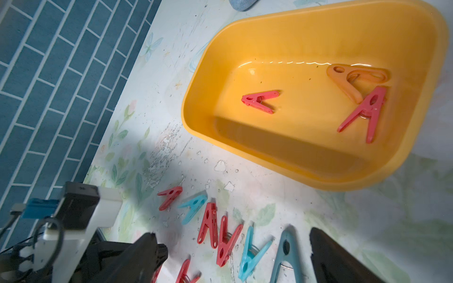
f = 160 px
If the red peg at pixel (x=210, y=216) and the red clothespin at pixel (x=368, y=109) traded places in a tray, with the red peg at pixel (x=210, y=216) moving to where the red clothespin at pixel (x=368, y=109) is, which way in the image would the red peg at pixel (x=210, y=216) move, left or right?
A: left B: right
B
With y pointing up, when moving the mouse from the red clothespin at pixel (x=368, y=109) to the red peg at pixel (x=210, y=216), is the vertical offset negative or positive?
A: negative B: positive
A
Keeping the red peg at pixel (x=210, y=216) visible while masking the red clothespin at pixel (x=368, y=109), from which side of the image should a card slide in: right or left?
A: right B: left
A
